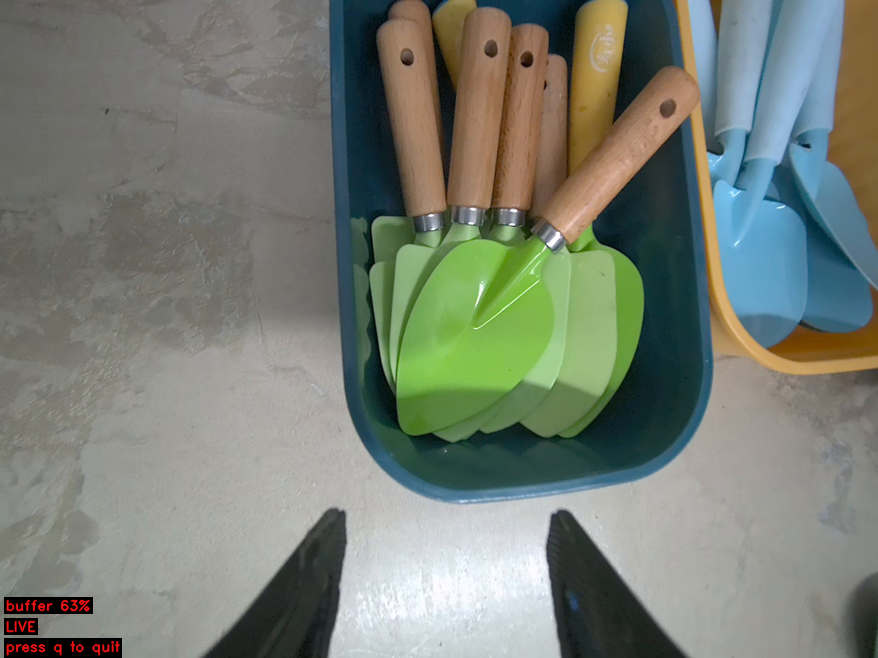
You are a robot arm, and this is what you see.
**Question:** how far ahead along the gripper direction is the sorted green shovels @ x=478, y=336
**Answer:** about 0.100 metres

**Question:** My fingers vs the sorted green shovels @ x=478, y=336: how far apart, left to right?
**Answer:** right 0.012 metres

